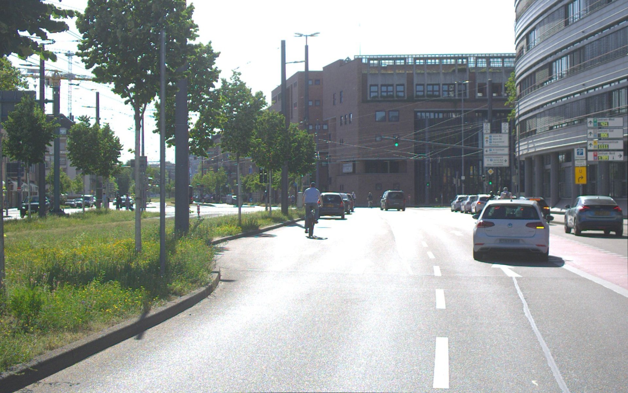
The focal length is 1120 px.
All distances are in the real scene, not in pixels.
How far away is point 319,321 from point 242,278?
628 centimetres

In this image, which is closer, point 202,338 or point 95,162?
point 202,338

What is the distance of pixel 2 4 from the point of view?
35.4 ft

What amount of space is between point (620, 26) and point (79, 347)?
5988 centimetres

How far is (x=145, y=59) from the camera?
21.7 metres

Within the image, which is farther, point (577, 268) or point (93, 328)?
point (577, 268)

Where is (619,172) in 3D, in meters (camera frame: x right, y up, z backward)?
(18.59, 1.19, -67.61)

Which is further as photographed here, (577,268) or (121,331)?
(577,268)

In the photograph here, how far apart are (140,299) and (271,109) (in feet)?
111

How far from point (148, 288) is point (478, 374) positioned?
5727mm

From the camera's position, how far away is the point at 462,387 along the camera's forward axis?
28.5 feet

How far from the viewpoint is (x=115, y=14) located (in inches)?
849

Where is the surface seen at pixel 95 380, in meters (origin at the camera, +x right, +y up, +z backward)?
(-1.66, -1.43, -8.60)

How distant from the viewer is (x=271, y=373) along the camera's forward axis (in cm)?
909

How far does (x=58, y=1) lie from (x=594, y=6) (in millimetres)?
62191

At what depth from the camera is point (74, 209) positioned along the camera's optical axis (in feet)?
212

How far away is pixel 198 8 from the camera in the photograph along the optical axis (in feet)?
74.5

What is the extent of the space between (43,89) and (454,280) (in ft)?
162

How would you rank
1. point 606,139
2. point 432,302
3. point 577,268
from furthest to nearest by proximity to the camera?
point 606,139 > point 577,268 > point 432,302

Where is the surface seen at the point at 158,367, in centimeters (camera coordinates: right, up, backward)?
(-127, -143, -926)

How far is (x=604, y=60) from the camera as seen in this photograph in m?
67.8

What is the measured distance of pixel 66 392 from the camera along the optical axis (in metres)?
8.06

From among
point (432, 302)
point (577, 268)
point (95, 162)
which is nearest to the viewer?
point (432, 302)
